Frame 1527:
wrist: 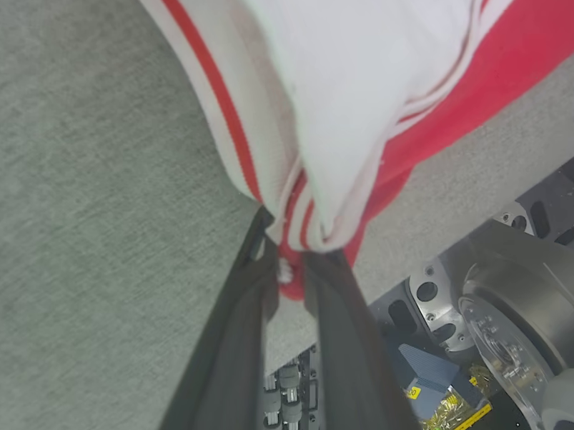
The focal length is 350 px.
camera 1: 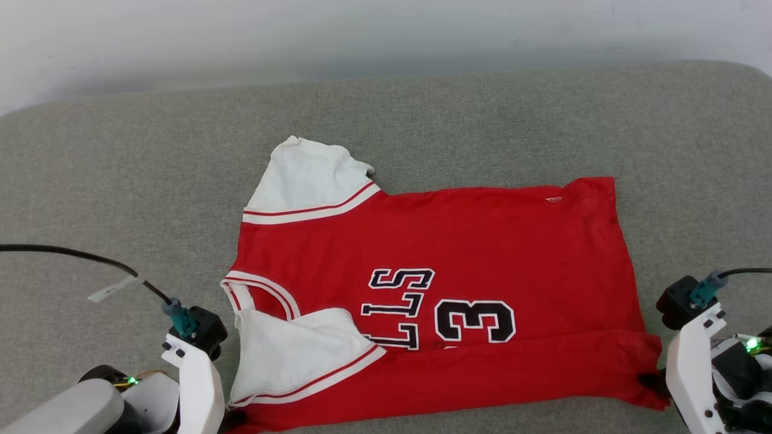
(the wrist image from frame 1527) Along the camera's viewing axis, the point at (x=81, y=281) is 0.116 m out.
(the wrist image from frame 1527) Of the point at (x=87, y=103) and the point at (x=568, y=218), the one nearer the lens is the point at (x=87, y=103).
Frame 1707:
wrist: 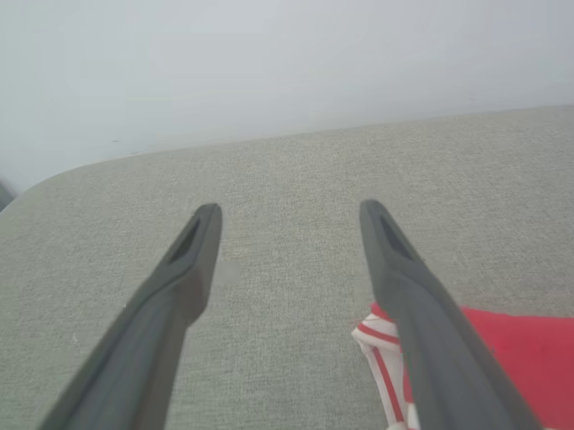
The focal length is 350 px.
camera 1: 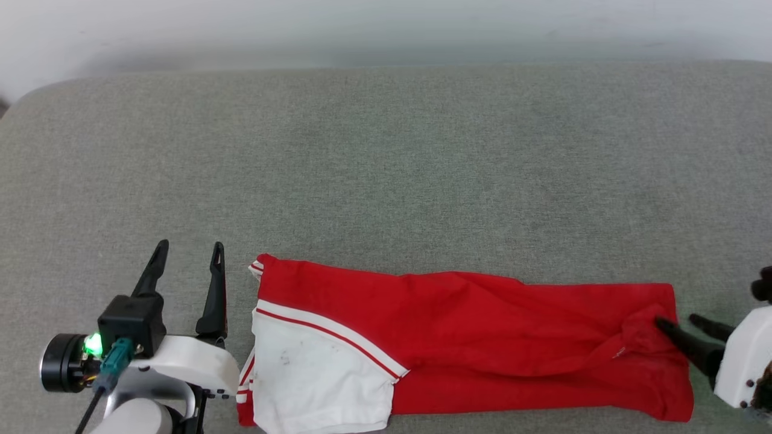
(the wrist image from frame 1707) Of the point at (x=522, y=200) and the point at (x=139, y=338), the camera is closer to the point at (x=139, y=338).
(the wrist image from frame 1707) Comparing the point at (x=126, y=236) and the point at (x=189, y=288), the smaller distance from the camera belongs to the point at (x=189, y=288).
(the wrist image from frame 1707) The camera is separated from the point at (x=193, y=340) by 0.231 m.
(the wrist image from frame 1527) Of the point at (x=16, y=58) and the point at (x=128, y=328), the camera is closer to the point at (x=16, y=58).
